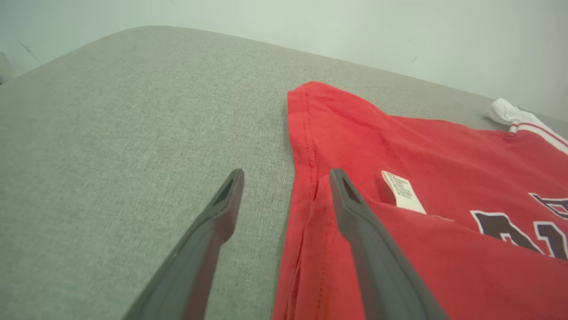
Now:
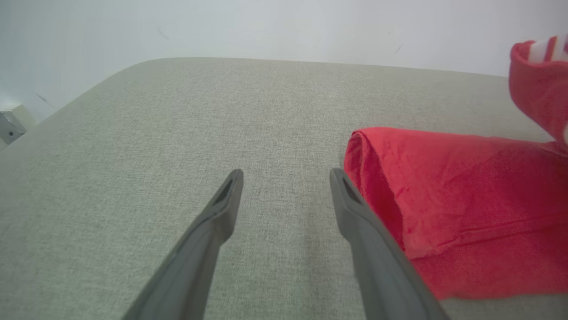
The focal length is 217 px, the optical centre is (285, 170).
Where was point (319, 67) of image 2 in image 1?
[339, 65]
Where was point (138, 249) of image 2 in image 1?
[122, 252]
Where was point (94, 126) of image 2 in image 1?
[82, 91]
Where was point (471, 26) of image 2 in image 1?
[490, 49]
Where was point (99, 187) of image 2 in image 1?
[80, 166]
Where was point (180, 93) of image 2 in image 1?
[187, 68]
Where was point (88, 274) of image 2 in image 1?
[57, 277]
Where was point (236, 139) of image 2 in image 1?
[248, 132]
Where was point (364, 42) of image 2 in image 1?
[383, 47]
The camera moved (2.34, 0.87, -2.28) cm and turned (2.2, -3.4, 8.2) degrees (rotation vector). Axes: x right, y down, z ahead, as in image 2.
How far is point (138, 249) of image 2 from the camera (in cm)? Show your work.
In image 1: (122, 252)
Lens distortion: too large to triangulate
Estimated depth ≈ 14.3 cm
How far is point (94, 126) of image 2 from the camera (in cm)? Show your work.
In image 1: (82, 91)
Lens distortion: too large to triangulate
Estimated depth ≈ 23.4 cm
